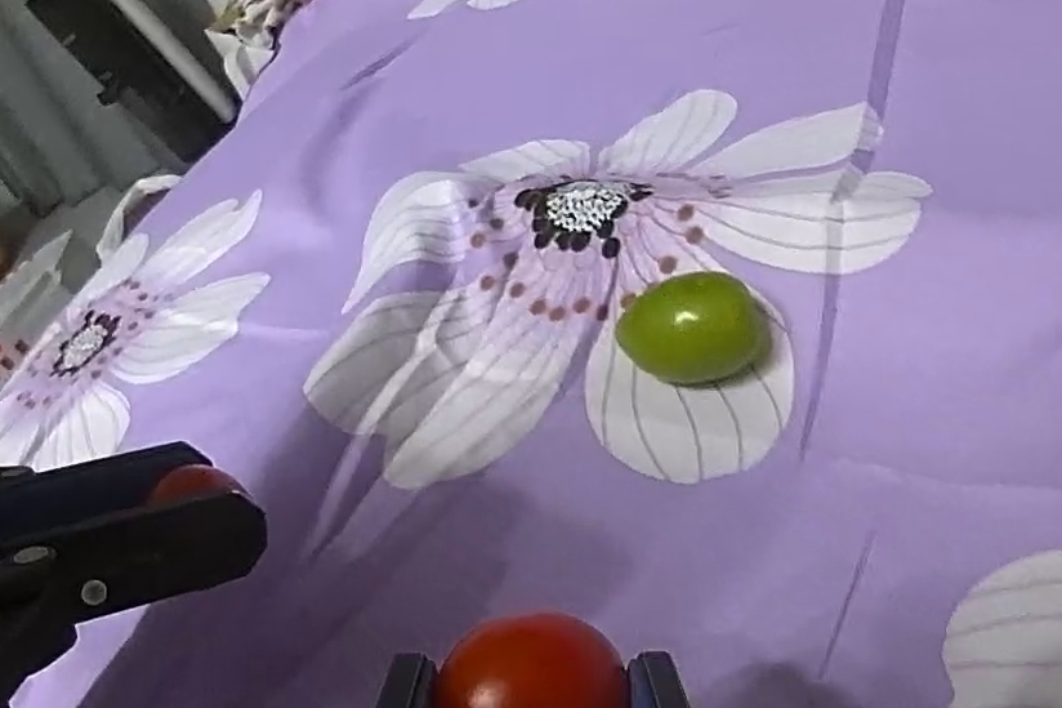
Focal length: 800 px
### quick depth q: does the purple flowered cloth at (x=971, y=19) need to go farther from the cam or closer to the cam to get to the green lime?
Closer.

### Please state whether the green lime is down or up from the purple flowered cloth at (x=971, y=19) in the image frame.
Down.

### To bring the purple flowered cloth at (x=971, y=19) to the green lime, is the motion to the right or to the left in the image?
Left.

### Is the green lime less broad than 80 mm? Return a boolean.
True

